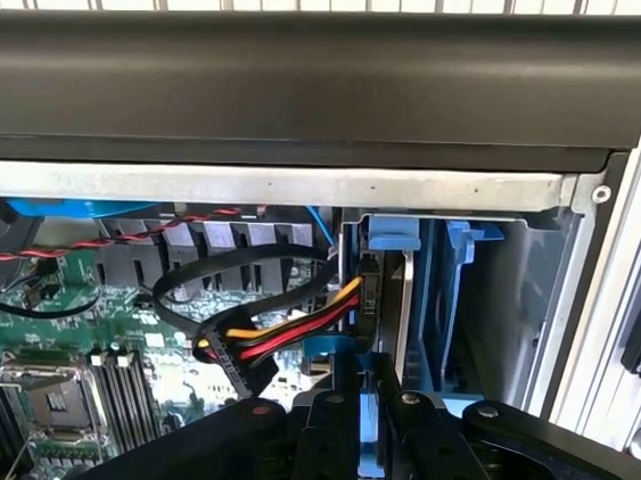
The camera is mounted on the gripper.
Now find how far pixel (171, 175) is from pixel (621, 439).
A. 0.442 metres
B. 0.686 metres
A
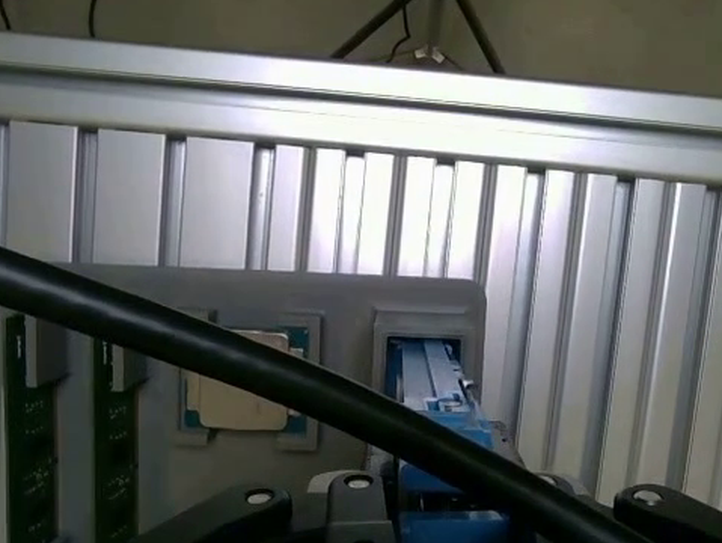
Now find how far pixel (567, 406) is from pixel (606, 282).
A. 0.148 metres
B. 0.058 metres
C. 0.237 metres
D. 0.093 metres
B
